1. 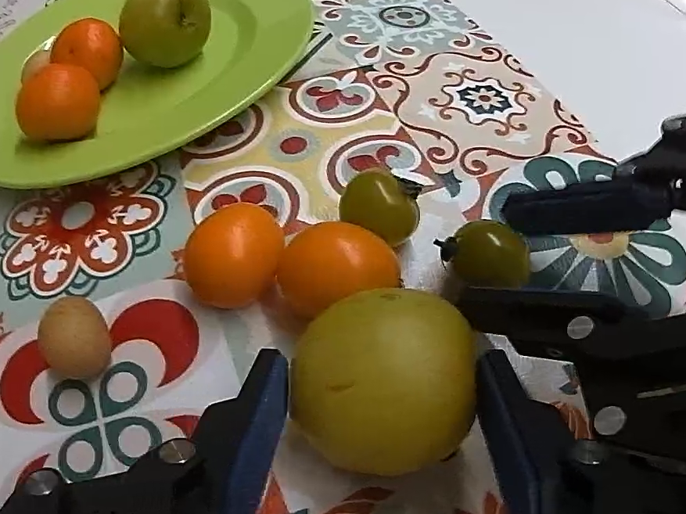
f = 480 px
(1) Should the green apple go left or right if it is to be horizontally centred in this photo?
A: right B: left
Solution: A
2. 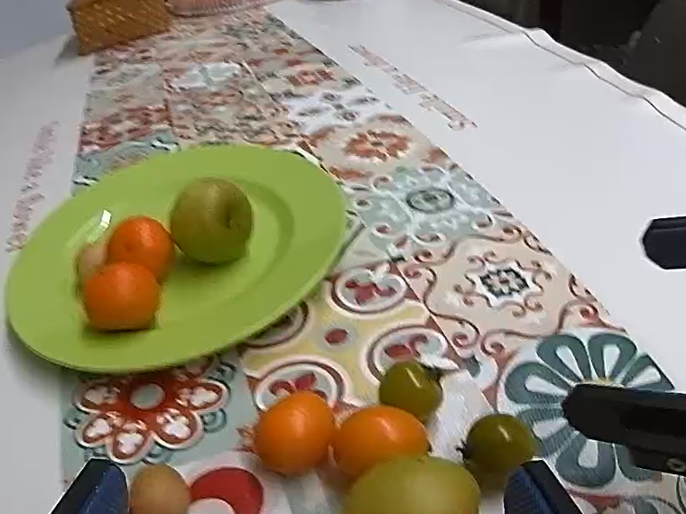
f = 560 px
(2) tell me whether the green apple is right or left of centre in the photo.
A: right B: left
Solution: B
